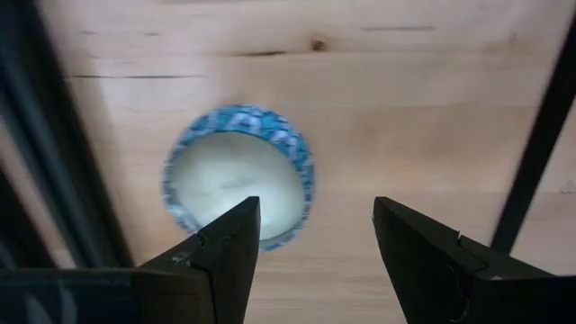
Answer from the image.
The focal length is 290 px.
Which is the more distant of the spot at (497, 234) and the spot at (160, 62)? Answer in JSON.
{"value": "spot at (497, 234)"}
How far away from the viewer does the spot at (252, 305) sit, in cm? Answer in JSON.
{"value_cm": 19.9}
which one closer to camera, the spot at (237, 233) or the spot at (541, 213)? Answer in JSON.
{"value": "spot at (237, 233)"}
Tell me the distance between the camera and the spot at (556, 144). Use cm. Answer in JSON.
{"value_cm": 13.7}
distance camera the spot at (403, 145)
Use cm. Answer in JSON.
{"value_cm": 14.1}
